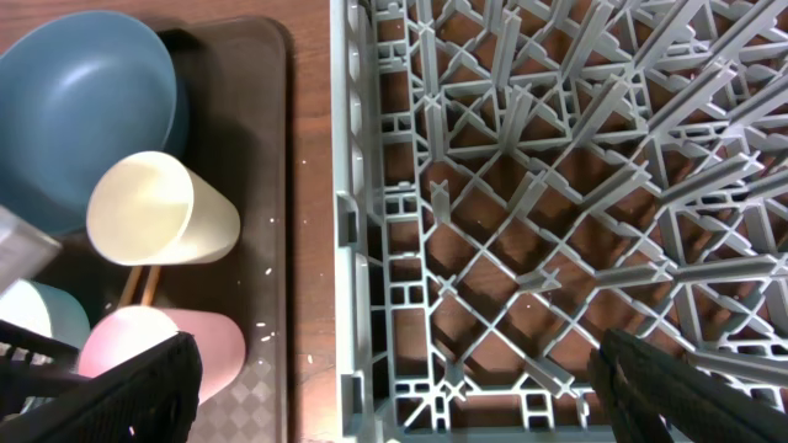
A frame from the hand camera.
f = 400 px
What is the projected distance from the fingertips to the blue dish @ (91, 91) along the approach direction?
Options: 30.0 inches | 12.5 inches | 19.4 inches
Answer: 12.5 inches
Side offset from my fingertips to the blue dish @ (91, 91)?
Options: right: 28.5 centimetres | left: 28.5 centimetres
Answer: left: 28.5 centimetres
